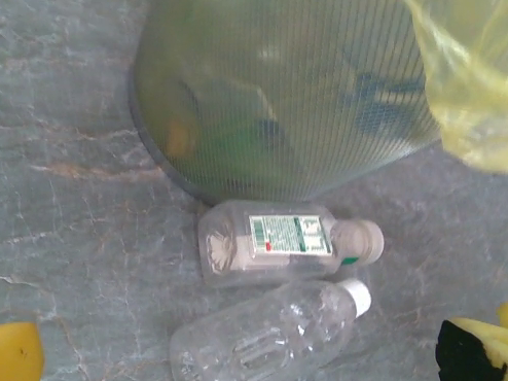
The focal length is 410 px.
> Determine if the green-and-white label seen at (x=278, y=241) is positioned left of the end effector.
No.
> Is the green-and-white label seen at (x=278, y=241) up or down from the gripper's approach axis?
Down.
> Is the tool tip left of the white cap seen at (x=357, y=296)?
Yes.
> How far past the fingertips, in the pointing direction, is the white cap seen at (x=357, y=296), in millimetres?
About 183 millimetres.
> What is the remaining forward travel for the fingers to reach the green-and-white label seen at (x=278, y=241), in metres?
About 0.171 metres.
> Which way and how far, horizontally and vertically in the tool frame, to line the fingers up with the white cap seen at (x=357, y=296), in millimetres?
95 millimetres right, 140 millimetres down.
